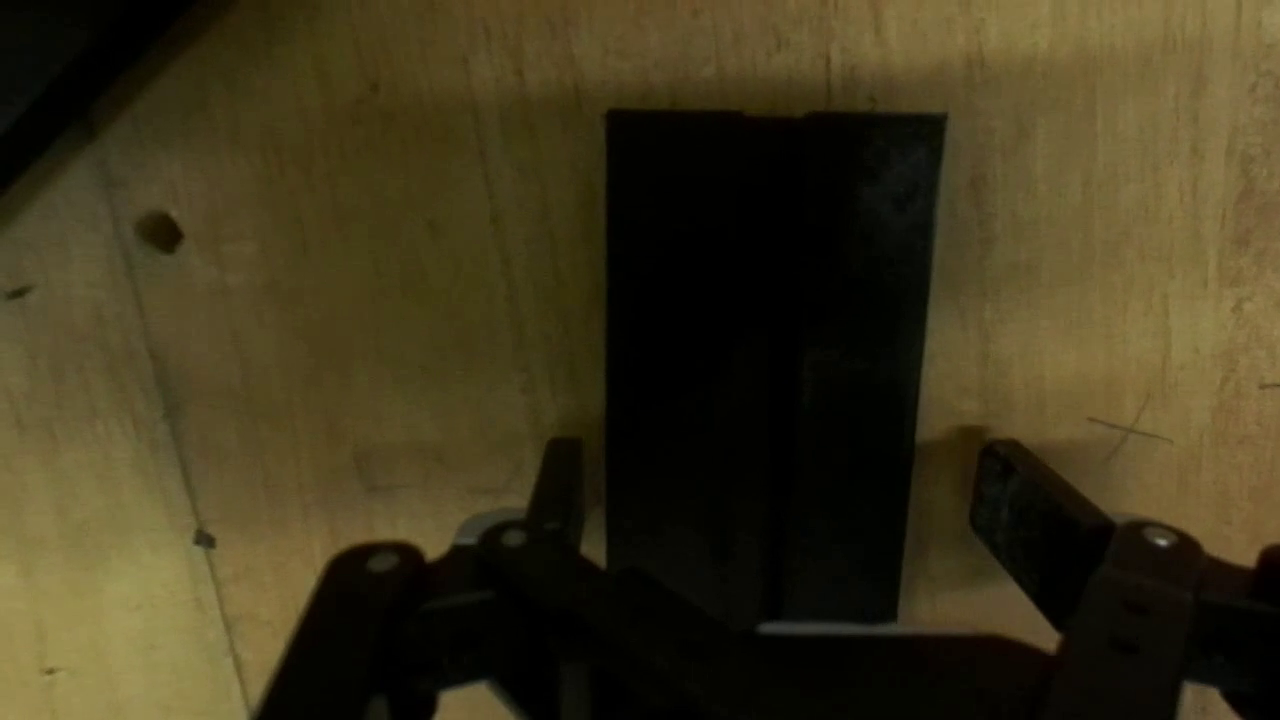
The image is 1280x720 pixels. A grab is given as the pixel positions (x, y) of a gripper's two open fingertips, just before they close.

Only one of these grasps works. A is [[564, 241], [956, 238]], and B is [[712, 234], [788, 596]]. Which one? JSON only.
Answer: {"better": "A", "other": "too_narrow"}

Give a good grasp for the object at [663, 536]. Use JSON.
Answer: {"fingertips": [[554, 379], [953, 381]]}

